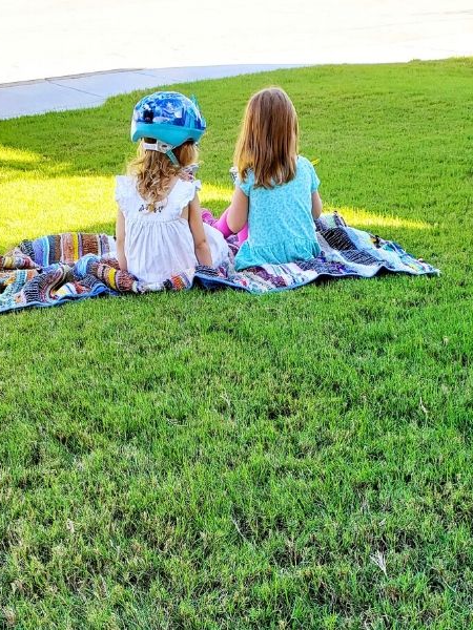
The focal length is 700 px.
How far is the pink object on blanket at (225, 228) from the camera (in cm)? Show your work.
Endpoints: (204, 208), (245, 240)
True span ≈ 37.3 cm
Span in the image = sqrt((245 - 204)^2 + (240 - 208)^2) = 52 px
Distance from the camera = focal length * true span / span in the image = 700 * 37.3 / 52 = 502.1 cm
